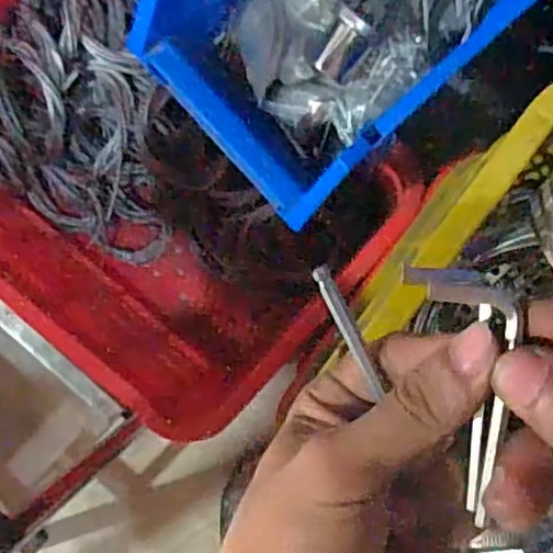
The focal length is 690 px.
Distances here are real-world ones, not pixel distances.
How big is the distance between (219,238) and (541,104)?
2.142 ft

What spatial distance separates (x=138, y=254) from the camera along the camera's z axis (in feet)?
3.236

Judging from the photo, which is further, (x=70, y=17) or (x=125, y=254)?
(x=125, y=254)

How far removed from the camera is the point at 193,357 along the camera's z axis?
893 mm

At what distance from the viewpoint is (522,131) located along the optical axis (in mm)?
350

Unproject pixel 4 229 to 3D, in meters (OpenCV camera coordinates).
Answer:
(-0.292, -0.047, 0.811)

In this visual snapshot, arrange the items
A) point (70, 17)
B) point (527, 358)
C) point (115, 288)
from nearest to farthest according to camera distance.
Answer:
point (527, 358) → point (70, 17) → point (115, 288)

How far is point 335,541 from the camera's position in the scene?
0.619 ft

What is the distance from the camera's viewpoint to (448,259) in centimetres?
35.4

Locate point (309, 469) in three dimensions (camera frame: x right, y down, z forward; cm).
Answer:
(1.0, 5.6, 19.5)

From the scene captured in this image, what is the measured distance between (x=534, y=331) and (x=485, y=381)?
0.019 m

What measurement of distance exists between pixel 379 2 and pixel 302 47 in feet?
0.244

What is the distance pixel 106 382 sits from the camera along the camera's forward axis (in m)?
0.817

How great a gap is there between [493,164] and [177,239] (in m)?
0.677

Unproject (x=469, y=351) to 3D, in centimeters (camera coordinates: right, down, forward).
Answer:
(5.4, 2.1, 18.7)

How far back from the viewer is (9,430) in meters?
1.083

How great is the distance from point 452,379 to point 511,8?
1.263 feet

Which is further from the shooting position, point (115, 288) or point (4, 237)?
point (115, 288)

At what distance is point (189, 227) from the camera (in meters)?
0.970

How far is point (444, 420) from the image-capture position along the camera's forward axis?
188mm

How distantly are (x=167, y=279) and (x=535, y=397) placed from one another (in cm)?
85.2

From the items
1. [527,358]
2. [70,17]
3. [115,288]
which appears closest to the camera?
[527,358]
